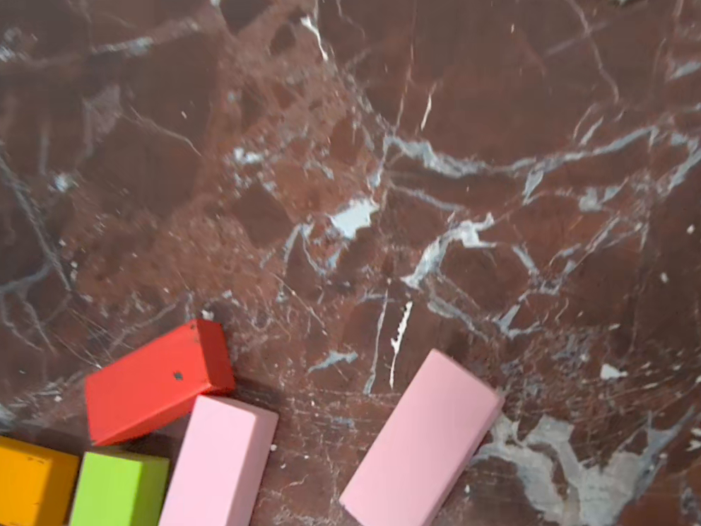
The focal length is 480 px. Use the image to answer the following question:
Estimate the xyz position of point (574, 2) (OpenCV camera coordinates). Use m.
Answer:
(0.092, -0.100, 0.191)

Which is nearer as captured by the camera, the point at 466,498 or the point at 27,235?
the point at 466,498

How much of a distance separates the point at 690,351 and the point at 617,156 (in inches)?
2.83

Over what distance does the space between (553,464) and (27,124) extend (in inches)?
12.93

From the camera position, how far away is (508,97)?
19.3 centimetres

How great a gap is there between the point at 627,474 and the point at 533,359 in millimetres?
47

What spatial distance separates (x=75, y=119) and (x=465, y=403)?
263mm

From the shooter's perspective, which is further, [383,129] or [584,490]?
[383,129]

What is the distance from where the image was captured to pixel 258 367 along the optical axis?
21.2cm

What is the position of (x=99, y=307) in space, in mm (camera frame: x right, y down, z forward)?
(-115, 22, 263)

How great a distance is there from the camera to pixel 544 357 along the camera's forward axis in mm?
159

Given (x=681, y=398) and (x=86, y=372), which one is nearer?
(x=681, y=398)

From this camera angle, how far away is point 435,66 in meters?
0.213

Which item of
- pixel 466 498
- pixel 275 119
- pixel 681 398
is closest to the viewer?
pixel 681 398

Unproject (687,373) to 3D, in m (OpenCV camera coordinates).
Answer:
(0.110, 0.034, 0.136)

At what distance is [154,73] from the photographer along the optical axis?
11.44 inches

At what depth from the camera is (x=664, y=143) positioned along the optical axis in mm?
159

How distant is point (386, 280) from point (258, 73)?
4.87 inches

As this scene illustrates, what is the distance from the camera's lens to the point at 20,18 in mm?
356

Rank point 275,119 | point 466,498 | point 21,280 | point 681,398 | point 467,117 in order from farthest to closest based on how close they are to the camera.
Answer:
point 21,280
point 275,119
point 467,117
point 466,498
point 681,398

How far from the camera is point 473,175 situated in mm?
191

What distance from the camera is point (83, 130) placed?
0.303 m

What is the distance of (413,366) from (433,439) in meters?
0.032
